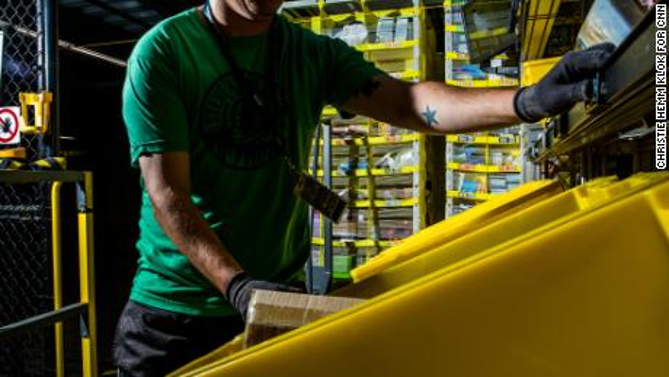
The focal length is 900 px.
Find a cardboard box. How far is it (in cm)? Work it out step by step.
Pixel: (287, 313)
Edge pixels: (246, 322), (364, 300)
Size in pixels = sqrt((364 - 246)**2 + (322 - 300)**2) = 120 px
Actual size ~ 18.6 cm
Distance = focal length * actual size / size in pixels = 900 * 18.6 / 120 = 139.5 cm
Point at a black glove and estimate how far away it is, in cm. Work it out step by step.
Pixel: (562, 85)
Edge pixels: (518, 117), (614, 45)
Size in pixels = sqrt((614 - 518)**2 + (117 - 45)**2) = 120 px
Actual size ~ 21.4 cm
Distance = focal length * actual size / size in pixels = 900 * 21.4 / 120 = 160.5 cm
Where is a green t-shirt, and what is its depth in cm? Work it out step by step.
Pixel: (229, 146)
Edge pixels: (197, 315), (281, 18)
Size in pixels = sqrt((281 - 197)**2 + (315 - 18)**2) = 309 px
Actual size ~ 69.5 cm
Distance = focal length * actual size / size in pixels = 900 * 69.5 / 309 = 202.4 cm
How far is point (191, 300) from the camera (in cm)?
201.2
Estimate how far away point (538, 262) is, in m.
1.259
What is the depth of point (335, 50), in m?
2.196
